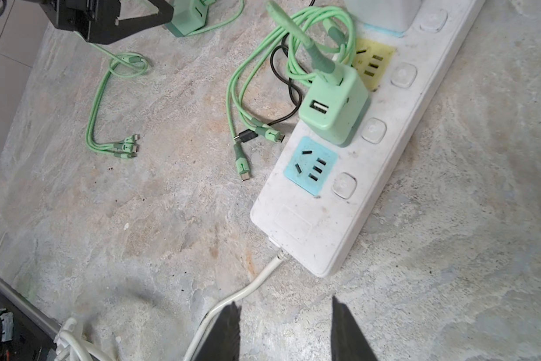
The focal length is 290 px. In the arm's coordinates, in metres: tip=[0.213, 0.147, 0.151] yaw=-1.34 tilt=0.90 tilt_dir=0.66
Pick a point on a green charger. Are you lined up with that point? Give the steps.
Green charger: pixel (334, 106)
Where the gripper would land, going straight down: (373, 287)
Gap right in the image ≈ 0.003 m
Gap up in the image ≈ 0.100 m
Image right, in the arm's axes = (cos(yaw), sin(yaw)) = (cos(-1.34), sin(-1.34)) = (0.229, -0.973)
Image up, in the arm's axes = (-sin(yaw), cos(yaw)) = (0.973, 0.229)
Move = gap right × image right + gap up × image up = 0.003 × (0.229, -0.973) + 0.100 × (0.973, 0.229) = (0.098, 0.020) m
Goal = tip + move = (0.213, 0.147) + (0.098, 0.020) = (0.311, 0.167) m
Length of the move = √(0.098² + 0.020²) = 0.100 m
Lined up (within 0.02 m)? 0.100 ≥ 0.02, so no
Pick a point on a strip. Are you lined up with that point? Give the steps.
Strip: pixel (302, 229)
Where the gripper would land, going straight down: (373, 287)
Gap right in the image ≈ -0.040 m
Gap up in the image ≈ 0.038 m
Image right, in the arm's axes = (cos(yaw), sin(yaw)) = (cos(-1.34), sin(-1.34)) = (0.229, -0.973)
Image up, in the arm's axes = (-sin(yaw), cos(yaw)) = (0.973, 0.229)
Move = gap right × image right + gap up × image up = -0.040 × (0.229, -0.973) + 0.038 × (0.973, 0.229) = (0.028, 0.048) m
Goal = tip + move = (0.213, 0.147) + (0.028, 0.048) = (0.241, 0.195) m
Length of the move = √(0.028² + 0.048²) = 0.056 m
Lined up (within 0.02 m)? 0.056 ≥ 0.02, so no
